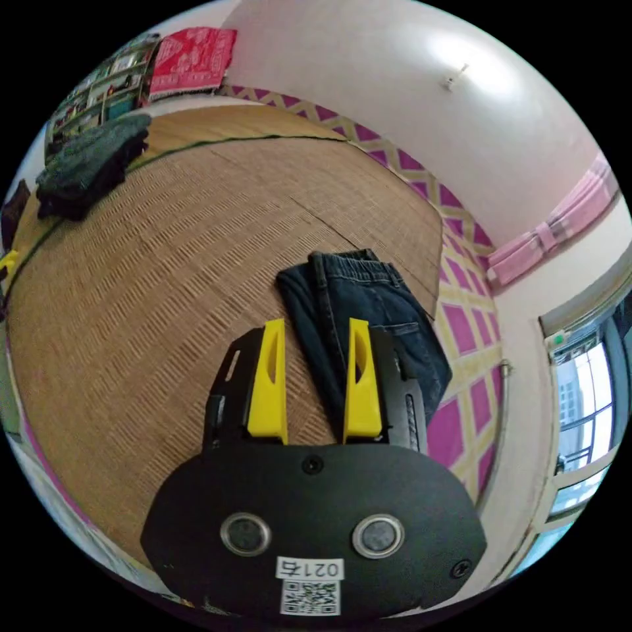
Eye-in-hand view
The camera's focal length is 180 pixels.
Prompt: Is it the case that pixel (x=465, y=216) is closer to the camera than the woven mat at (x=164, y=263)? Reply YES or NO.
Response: NO.

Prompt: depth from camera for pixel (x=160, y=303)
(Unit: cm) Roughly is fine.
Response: Around 22cm.

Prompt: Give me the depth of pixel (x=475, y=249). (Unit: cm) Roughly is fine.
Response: Around 133cm.

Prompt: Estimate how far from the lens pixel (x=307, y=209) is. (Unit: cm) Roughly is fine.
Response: Around 46cm.

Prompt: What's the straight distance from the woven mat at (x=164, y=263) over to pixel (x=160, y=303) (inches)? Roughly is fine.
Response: Around 3in.

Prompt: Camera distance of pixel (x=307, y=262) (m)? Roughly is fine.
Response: Around 0.37m.

